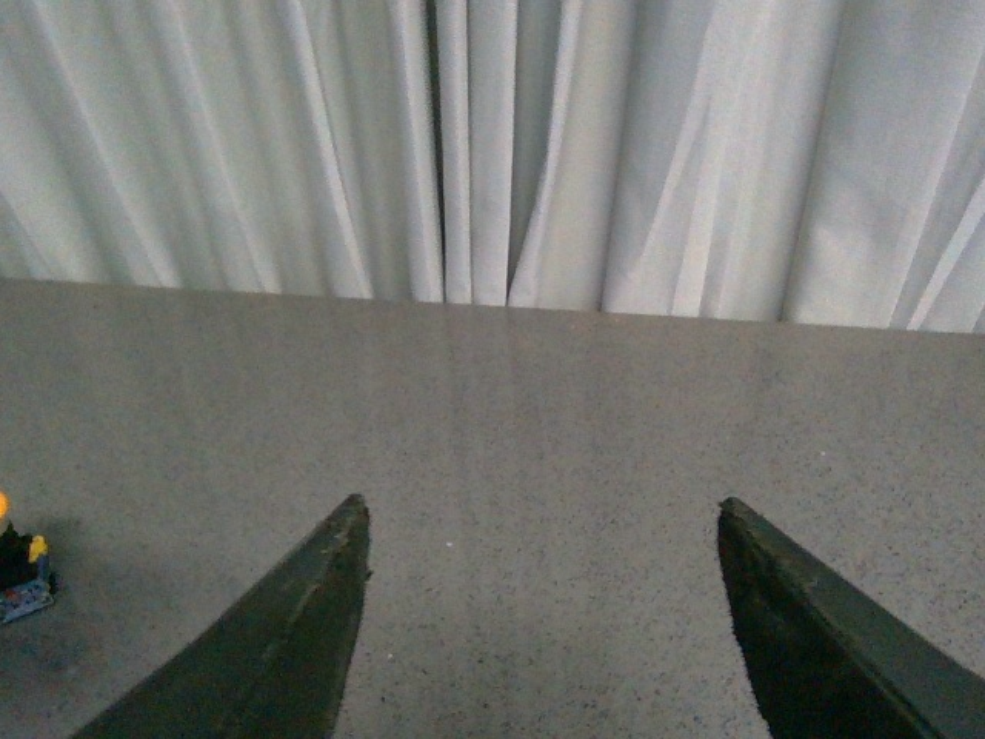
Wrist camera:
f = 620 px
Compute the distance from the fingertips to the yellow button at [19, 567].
approximately 15.0 inches

